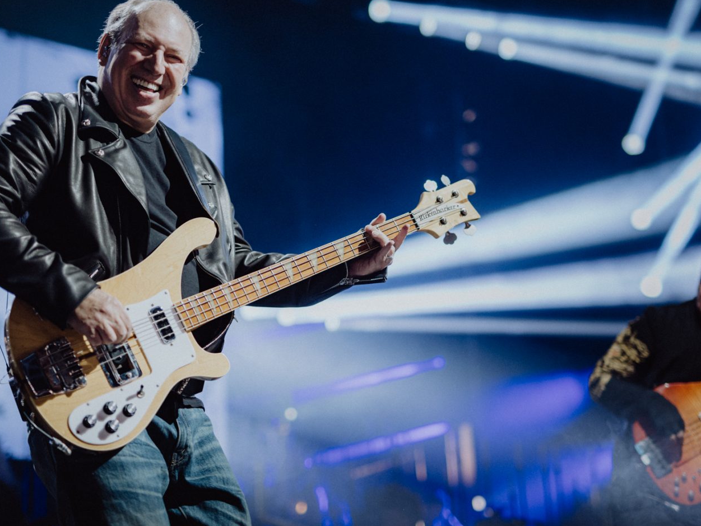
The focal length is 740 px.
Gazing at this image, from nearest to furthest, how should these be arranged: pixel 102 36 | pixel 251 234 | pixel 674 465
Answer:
1. pixel 102 36
2. pixel 674 465
3. pixel 251 234

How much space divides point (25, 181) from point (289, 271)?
838mm

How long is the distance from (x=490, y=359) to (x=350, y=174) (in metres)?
1.98

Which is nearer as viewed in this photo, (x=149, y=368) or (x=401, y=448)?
(x=149, y=368)

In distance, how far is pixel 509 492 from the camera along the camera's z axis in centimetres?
603

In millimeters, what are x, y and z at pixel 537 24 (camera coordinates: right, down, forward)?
(1589, -2025, 6216)

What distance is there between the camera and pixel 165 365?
201 centimetres

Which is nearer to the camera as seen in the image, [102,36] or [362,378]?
[102,36]

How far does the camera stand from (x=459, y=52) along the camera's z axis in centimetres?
646

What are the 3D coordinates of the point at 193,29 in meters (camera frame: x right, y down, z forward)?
(-0.52, -0.77, 2.45)

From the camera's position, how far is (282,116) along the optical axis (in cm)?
594

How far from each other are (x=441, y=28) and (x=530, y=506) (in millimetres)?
4108

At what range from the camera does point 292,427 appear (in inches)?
226

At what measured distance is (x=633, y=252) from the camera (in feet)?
18.7

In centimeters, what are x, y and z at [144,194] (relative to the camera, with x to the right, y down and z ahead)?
(-60, -20, 218)

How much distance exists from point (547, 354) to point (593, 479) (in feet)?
3.74

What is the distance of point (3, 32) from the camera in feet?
14.7

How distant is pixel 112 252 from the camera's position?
6.85 feet

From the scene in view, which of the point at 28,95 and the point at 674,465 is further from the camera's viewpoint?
the point at 674,465

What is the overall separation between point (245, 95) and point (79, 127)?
3758 mm

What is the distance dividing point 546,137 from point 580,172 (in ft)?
1.45

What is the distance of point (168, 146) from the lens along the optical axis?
7.75 feet

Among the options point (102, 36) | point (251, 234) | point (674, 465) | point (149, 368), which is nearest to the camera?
point (149, 368)
